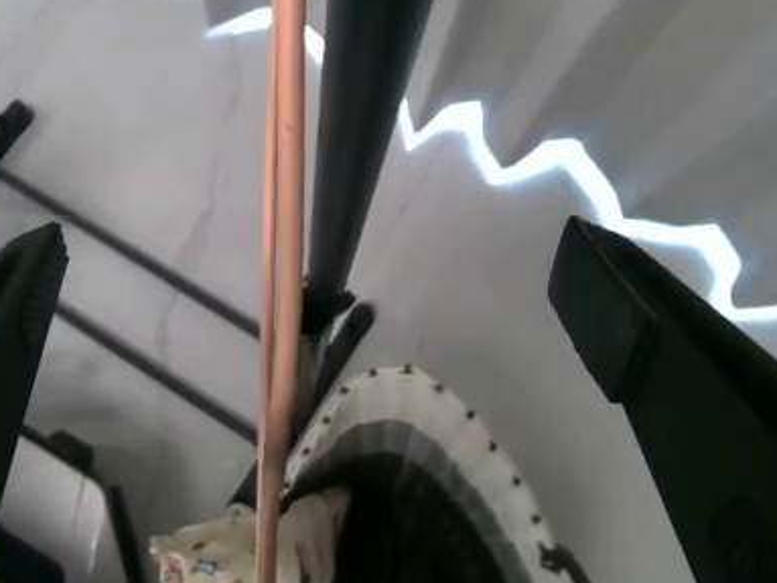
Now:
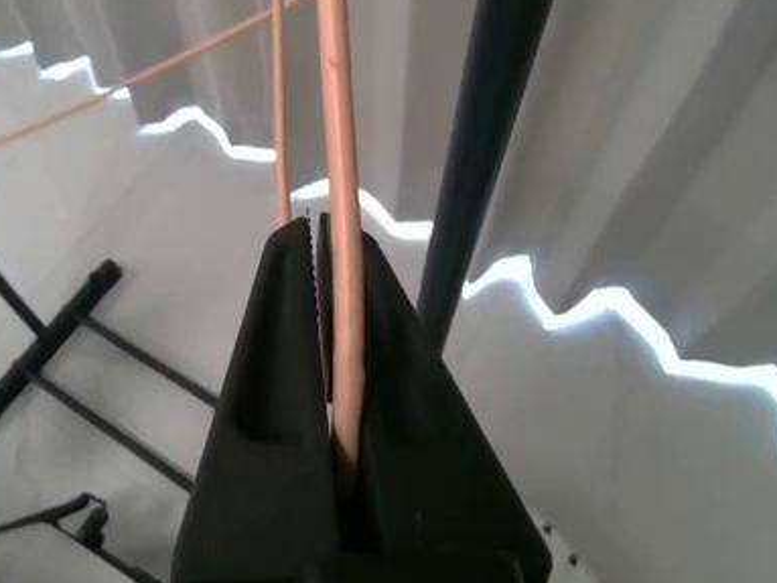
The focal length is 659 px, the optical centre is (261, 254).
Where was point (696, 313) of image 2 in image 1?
[647, 172]
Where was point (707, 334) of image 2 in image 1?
[654, 193]
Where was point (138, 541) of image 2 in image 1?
[61, 399]
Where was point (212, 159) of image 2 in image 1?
out of view
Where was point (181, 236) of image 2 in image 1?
[99, 74]
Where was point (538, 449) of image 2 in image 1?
[470, 308]
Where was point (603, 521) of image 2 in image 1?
[527, 377]
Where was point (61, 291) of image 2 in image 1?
out of view
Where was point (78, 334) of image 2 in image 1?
out of view
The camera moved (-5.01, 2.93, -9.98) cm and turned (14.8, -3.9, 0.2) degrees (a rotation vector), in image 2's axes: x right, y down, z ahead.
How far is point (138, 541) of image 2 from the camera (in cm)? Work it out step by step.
Match in image 1: (61, 399)
Lens distortion: small
Corrected for the turn = (61, 399) rotated by (-14.8, 3.9, -0.2) degrees = (93, 589)
Disparity in y = 589 - 541 = 48 px
Pixels from centre = 589 - 254 = 335 px
Depth = (focal length * move down - pixels from centre * move ahead) / disparity = (659 * 2.93 - 335 * (-9.98)) / 48 = (1930.87 - (-3343.3)) / 48 = 5274.17 / 48 = 109.9 cm
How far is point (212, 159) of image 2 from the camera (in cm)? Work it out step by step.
Match in image 1: out of view, so can't triangulate
Depth ≈ 148.4 cm
